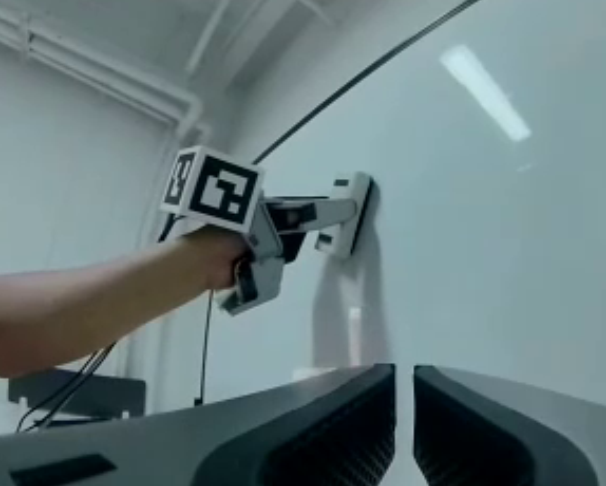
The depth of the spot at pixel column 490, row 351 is 0.222 metres.
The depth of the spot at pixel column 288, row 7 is 1.760 metres.
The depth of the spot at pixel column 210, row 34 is 1.875 metres.
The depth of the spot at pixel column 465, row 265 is 0.258 metres.
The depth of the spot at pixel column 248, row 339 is 0.615 metres.
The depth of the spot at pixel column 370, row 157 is 0.411 metres.
